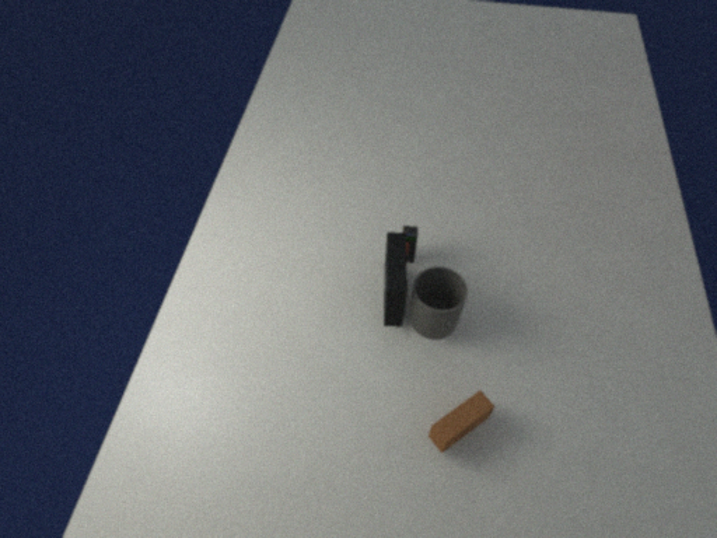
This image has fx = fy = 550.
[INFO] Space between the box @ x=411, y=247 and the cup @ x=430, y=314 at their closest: 9cm
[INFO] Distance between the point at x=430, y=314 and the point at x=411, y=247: 18cm
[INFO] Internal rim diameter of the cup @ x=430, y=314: 9cm
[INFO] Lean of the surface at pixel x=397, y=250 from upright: 90°
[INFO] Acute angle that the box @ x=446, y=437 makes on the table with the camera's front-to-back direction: 54°
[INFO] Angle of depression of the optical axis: 54°
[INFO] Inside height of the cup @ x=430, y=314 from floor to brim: 10cm
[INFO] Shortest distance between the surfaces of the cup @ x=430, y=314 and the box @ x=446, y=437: 13cm
